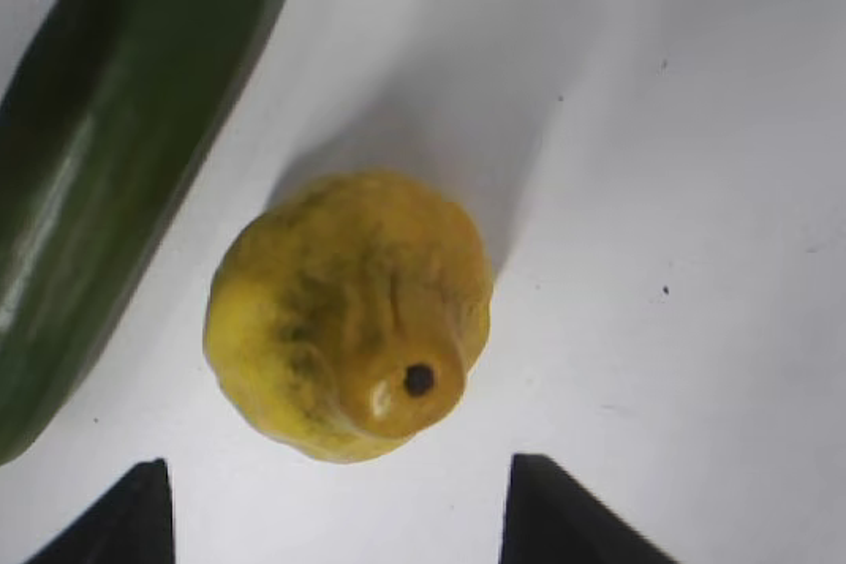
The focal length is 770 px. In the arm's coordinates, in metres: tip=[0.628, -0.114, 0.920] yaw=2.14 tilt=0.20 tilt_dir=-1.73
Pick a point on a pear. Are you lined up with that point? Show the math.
Pear: at (348, 316)
Going straight down, the gripper lands at: (358, 430)
Error right in the picture ≈ -0.004 m
Error up in the picture ≈ 0.020 m
Picture right, in the arm's axes = (cos(yaw), sin(yaw)) = (cos(2.14), sin(2.14)) = (-0.539, 0.842)
Picture up, in the arm's axes = (-sin(yaw), cos(yaw)) = (-0.842, -0.539)
Move = error right × picture right + error up × picture up = -0.004 × (-0.539, 0.842) + 0.020 × (-0.842, -0.539) = (-0.015, -0.014) m
Target = tip + move = (0.628, -0.114) + (-0.015, -0.014) = (0.613, -0.128) m
Length of the move = √((-0.015)² + (-0.014)²) = 0.021 m
Lined up (within 0.02 m)? 0.021 ≥ 0.02, so no
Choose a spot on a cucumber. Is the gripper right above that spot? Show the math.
Cucumber: at (71, 221)
Going straight down, the gripper lands at: (358, 430)
Error right in the picture ≈ -0.078 m
Error up in the picture ≈ 0.033 m
Picture right, in the arm's axes = (cos(yaw), sin(yaw)) = (cos(2.14), sin(2.14)) = (-0.539, 0.842)
Picture up, in the arm's axes = (-sin(yaw), cos(yaw)) = (-0.842, -0.539)
Move = error right × picture right + error up × picture up = -0.078 × (-0.539, 0.842) + 0.033 × (-0.842, -0.539) = (0.014, -0.083) m
Target = tip + move = (0.628, -0.114) + (0.014, -0.083) = (0.642, -0.197) m
Length of the move = √(0.014² + (-0.083)²) = 0.084 m
Lined up (within 0.02 m)? 0.084 ≥ 0.02, so no
